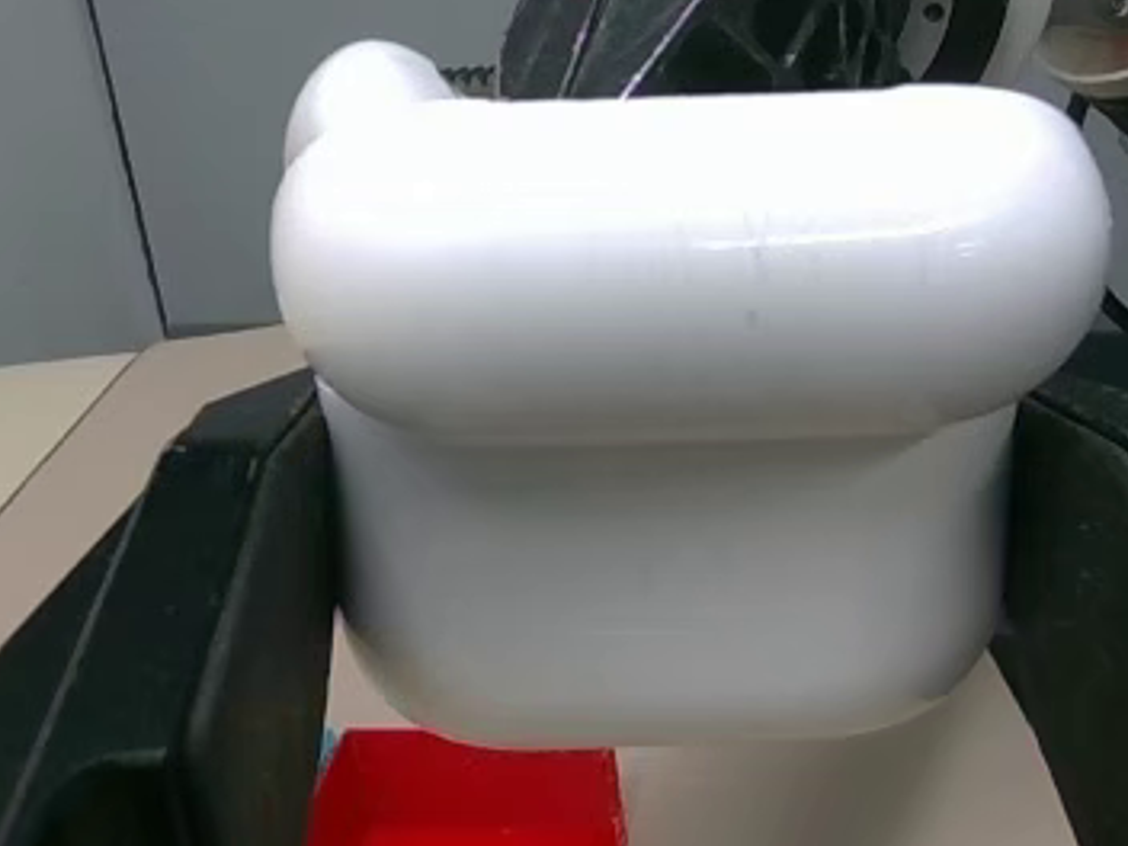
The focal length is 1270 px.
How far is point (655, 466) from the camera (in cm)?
8.5
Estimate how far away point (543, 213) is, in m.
0.07
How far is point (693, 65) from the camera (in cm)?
9.1
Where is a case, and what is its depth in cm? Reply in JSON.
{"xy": [687, 408], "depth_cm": 7.5}
